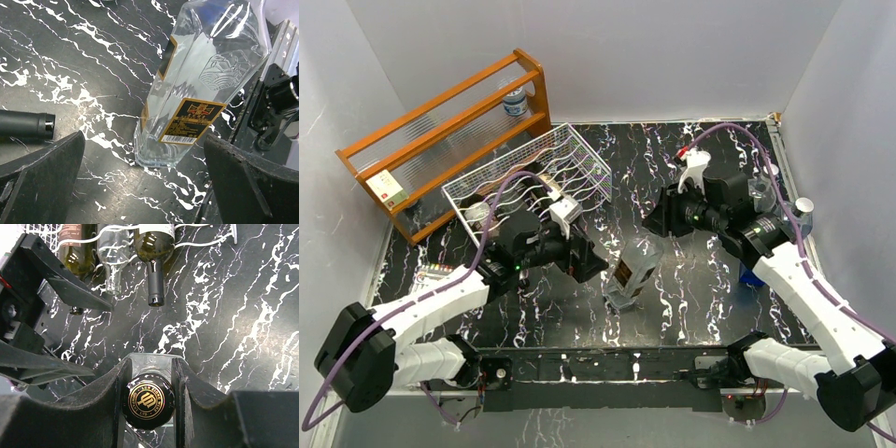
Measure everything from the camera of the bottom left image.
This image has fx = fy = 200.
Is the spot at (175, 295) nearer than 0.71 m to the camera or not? yes
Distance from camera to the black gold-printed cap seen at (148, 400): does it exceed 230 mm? no
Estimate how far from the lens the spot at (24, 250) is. That's 22.0 cm.
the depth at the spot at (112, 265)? About 40.2 cm from the camera.
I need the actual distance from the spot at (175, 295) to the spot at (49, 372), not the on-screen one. My estimate is 25.4 cm.
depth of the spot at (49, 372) About 23.1 cm.
